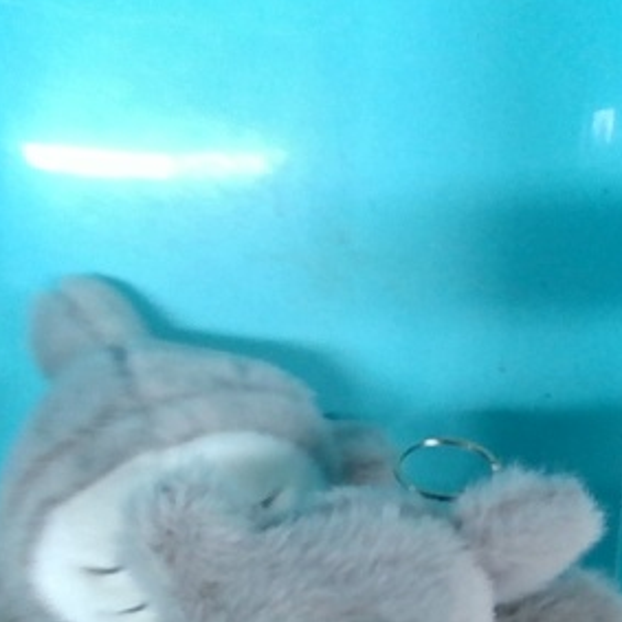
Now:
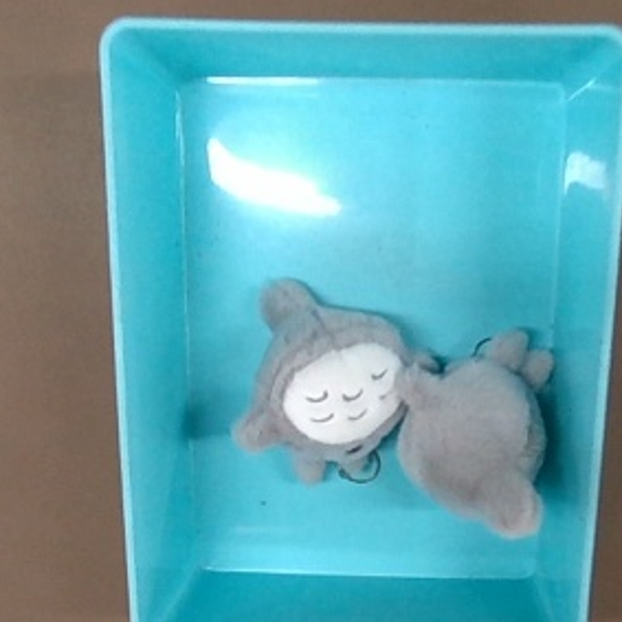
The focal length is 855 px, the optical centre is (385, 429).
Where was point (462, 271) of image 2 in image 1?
[453, 258]
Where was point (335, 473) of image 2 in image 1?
out of view
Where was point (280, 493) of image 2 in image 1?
out of view
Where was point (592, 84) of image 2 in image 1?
out of view
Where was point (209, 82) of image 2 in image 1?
out of view
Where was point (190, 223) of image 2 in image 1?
out of view
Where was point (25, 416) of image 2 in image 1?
out of view
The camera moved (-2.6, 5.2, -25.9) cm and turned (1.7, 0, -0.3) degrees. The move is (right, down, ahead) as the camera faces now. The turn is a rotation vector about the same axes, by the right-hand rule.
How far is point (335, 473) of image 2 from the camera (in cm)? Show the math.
Same point in image 1: out of view, so can't triangulate
Depth: about 53.4 cm
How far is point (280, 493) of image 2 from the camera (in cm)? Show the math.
Same point in image 1: out of view, so can't triangulate
Depth: about 53.8 cm
